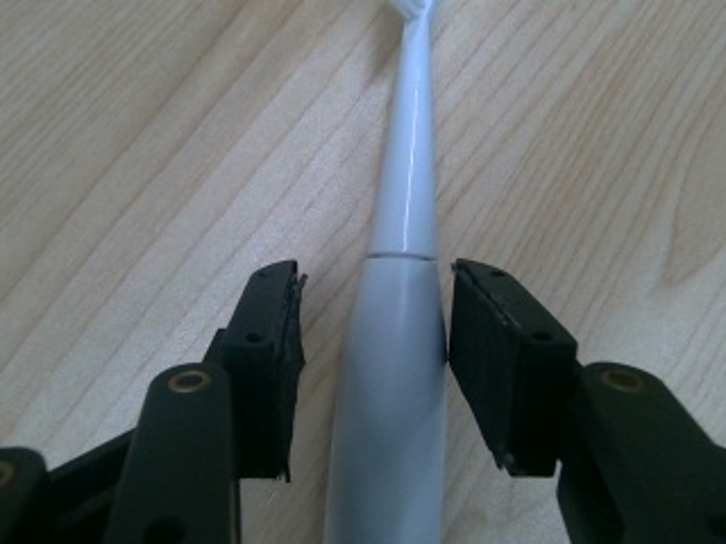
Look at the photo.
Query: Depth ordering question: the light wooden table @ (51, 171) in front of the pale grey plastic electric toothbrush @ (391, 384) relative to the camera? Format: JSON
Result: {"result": false}
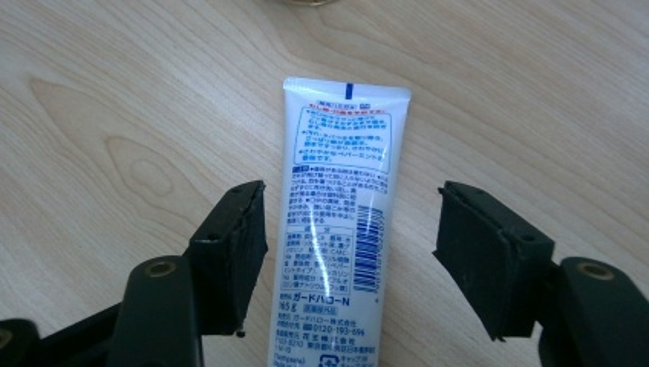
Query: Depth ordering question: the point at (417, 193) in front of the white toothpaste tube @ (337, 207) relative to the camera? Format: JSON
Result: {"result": false}
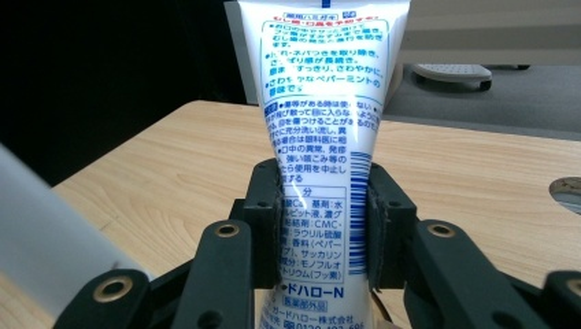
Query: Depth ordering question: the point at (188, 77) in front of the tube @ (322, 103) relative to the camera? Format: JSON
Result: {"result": false}
